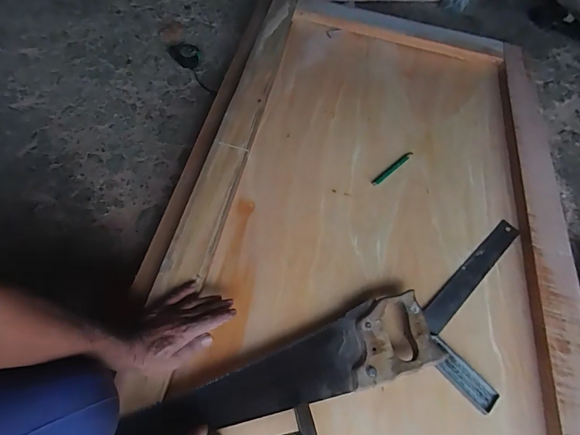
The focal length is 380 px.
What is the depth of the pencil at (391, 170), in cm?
84.8
